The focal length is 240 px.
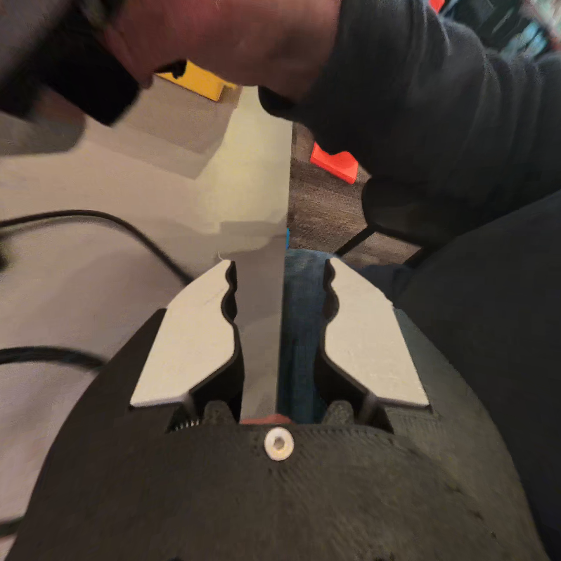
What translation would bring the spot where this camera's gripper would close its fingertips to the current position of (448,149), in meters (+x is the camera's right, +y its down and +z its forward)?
(0.137, -0.096, 0.049)

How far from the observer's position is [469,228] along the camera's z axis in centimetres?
24.4

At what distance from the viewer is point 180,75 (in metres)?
0.134

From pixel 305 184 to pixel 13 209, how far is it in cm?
124.3

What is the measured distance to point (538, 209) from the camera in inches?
6.82

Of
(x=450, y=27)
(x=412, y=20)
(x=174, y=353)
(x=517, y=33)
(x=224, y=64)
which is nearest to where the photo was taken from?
(x=174, y=353)

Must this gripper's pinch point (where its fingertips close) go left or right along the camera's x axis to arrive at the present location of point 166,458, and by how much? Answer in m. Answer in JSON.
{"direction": "left", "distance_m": 0.023}

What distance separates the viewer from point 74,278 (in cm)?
17.8

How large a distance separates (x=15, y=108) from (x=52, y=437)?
179mm

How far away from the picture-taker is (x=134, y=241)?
203 millimetres

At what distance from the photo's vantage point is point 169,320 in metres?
0.085

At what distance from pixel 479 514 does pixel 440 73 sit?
0.753ft

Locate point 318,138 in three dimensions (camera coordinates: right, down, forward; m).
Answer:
(0.031, -0.117, 0.193)

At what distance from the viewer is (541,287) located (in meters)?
0.142

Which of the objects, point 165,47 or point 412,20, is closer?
point 165,47

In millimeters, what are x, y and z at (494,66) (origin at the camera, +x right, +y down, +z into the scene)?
(166, -165, 182)

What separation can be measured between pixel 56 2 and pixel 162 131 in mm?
231

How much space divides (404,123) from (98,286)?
26.4 cm

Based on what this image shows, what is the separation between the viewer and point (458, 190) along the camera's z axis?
0.726 feet

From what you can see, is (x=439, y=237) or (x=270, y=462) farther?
(x=439, y=237)

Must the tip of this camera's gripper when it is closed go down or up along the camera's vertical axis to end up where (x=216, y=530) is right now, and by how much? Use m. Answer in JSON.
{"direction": "down", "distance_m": 0.051}

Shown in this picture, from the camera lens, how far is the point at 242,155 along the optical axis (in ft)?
0.906

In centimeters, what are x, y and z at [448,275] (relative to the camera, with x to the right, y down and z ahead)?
(13.9, -0.4, 19.5)

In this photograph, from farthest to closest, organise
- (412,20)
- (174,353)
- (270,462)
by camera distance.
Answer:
(412,20)
(174,353)
(270,462)

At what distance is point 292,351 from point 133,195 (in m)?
0.216

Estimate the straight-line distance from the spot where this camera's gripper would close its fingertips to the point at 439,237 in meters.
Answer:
0.191

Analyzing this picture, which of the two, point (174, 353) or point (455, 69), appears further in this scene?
point (455, 69)
